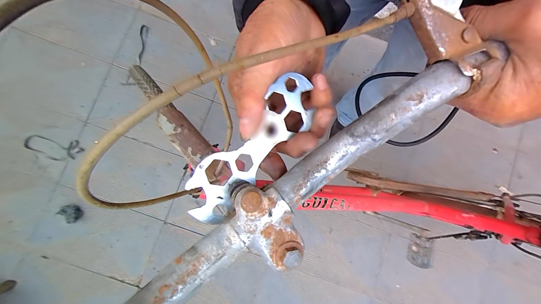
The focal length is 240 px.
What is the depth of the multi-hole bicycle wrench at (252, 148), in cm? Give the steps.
Edge pixels: (311, 83), (190, 215)
Actual span parallel to the image plane: about 12.8 cm
Span in the image = sqrt((311 - 190)^2 + (215 - 83)^2) = 179 px
Distance from the camera = focal length * actual span / span in the image = 240 * 12.8 / 179 = 17.2 cm
